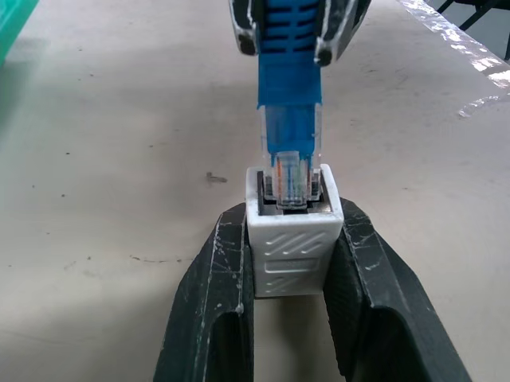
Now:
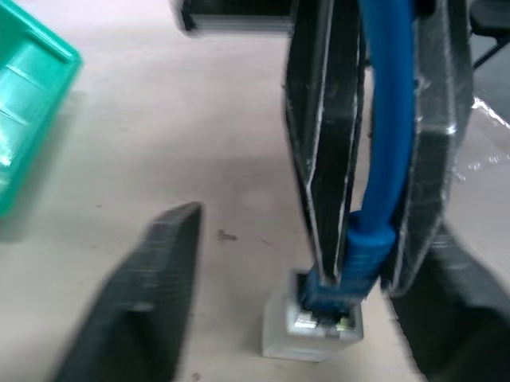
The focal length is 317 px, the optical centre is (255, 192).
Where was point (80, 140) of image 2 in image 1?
[41, 87]
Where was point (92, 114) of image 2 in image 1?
[54, 61]
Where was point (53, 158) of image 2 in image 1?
[9, 107]
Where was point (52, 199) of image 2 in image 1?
[9, 149]
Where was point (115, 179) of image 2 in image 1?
[84, 126]
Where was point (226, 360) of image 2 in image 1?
hidden
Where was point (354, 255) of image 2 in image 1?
on the gripper
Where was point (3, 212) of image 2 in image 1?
out of view
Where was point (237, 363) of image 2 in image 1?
hidden
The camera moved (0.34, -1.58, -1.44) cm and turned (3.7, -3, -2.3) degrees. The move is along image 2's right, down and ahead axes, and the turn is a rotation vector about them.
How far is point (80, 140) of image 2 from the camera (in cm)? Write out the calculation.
Same point in image 1: (41, 87)
Lens distortion: small
Corrected for the turn = (41, 87) rotated by (-3.7, 3, 2.3) degrees = (72, 105)
Shift in y = 105 - 140 = -35 px
Pixels from centre = 105 - 192 = -87 px
Depth = (focal length · move down - pixels from centre · move ahead) / shift = (317 · (-1.58) - (-87) · (-1.44)) / (-35) = (-500.86 - 125.28) / (-35) = -626.14 / (-35) = 17.9 cm
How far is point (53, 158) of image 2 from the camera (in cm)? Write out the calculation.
Same point in image 1: (9, 107)
Lens distortion: small
Corrected for the turn = (9, 107) rotated by (-3.7, 3, 2.3) degrees = (41, 122)
Shift in y = 122 - 158 = -36 px
Pixels from centre = 122 - 192 = -70 px
Depth = (focal length · move down - pixels from centre · move ahead) / shift = (317 · (-1.58) - (-70) · (-1.44)) / (-36) = (-500.86 - 100.8) / (-36) = -601.66 / (-36) = 16.7 cm
